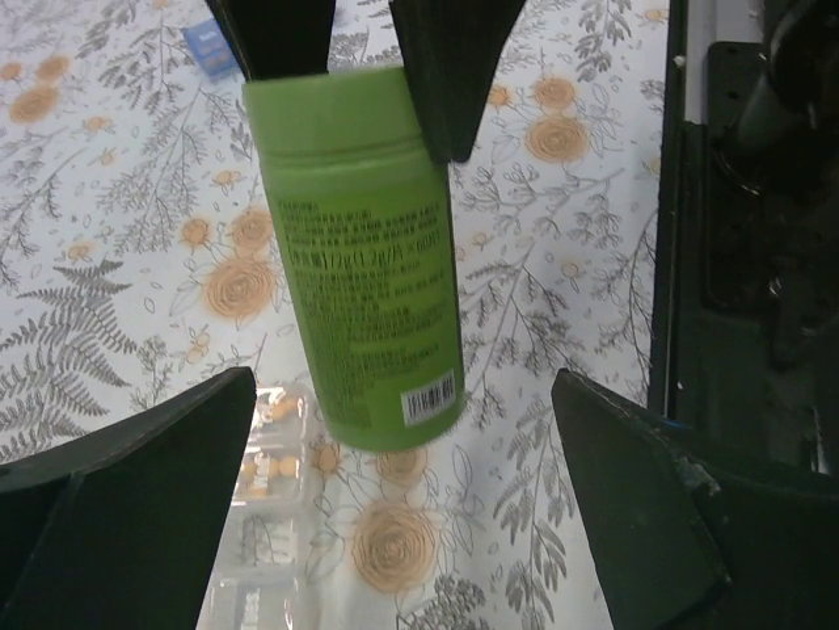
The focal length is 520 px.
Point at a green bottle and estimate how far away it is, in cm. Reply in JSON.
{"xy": [359, 204], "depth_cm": 11.9}
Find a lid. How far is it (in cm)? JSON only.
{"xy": [357, 110], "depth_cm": 11.0}
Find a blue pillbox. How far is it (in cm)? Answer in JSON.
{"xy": [205, 40], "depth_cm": 38.0}
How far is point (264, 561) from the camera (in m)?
0.244
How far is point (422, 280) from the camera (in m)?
0.133
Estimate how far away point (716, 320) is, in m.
0.270
